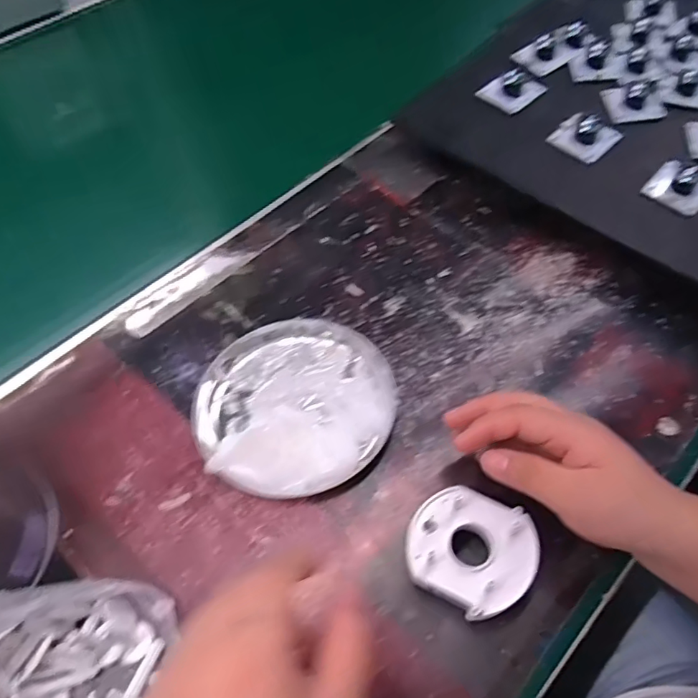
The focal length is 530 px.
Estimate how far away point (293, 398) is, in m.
0.337
